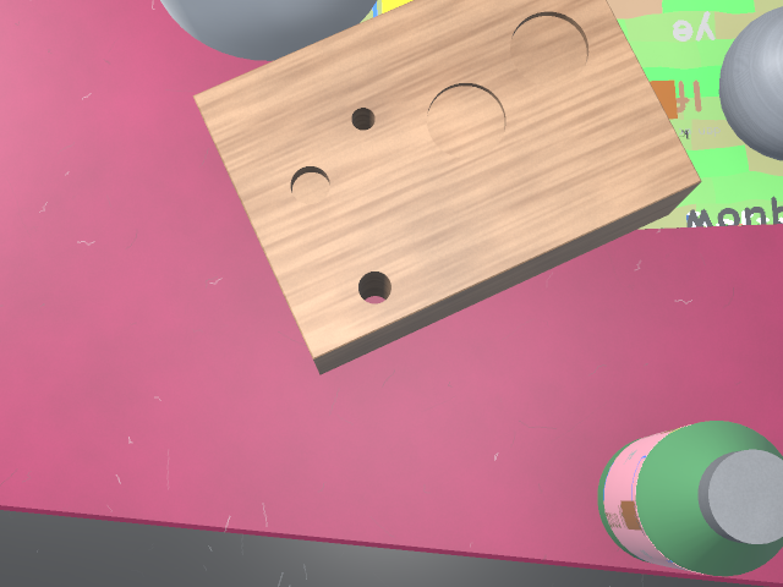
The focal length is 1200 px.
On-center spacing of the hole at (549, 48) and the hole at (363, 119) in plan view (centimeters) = 8.1
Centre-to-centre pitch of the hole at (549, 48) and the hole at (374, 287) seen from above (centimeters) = 12.2
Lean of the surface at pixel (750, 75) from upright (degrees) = 34
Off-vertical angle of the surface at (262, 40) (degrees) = 4
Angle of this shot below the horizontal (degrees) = 80
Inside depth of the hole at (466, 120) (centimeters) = 0.4
